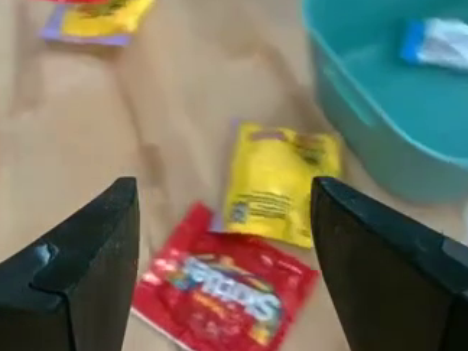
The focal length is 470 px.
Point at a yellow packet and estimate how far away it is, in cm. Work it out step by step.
Pixel: (275, 184)
Edge pixels: (272, 239), (294, 130)
Apparent size = sqrt((294 - 272)^2 + (239 - 130)^2) = 111 px
True size: about 6.9 cm
Depth = focal length * true size / apparent size = 470 * 6.9 / 111 = 29.2 cm
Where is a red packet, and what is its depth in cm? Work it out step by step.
Pixel: (221, 291)
Edge pixels: (154, 258), (287, 334)
Apparent size = sqrt((287 - 154)^2 + (334 - 258)^2) = 153 px
True size: about 8.3 cm
Depth = focal length * true size / apparent size = 470 * 8.3 / 153 = 25.5 cm
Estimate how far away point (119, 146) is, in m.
0.324
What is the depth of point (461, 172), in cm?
20.8
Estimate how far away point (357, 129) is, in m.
0.261
